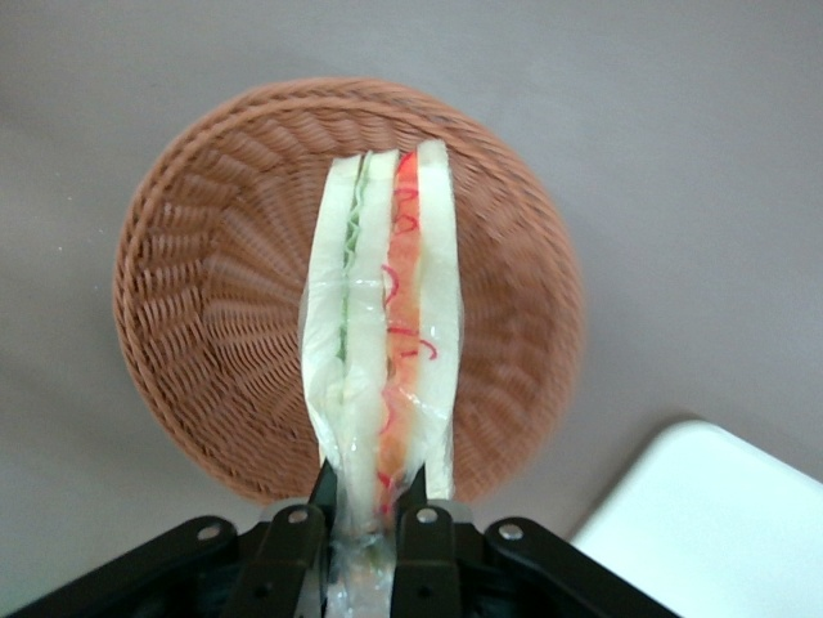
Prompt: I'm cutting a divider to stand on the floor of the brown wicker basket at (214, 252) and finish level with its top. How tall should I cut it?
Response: 5 cm

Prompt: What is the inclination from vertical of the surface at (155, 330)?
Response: 32 deg

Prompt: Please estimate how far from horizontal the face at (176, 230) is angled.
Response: 62 deg

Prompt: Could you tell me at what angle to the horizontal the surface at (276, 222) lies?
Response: 7 deg

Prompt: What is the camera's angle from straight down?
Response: 17 deg

